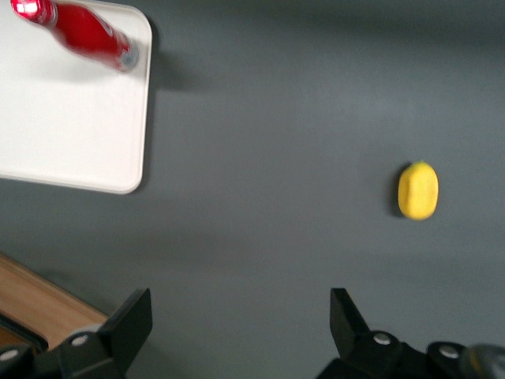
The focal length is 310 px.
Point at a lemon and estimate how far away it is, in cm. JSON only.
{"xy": [418, 185], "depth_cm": 43.2}
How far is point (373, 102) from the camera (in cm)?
45.4
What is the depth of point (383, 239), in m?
0.49
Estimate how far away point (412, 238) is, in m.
0.49
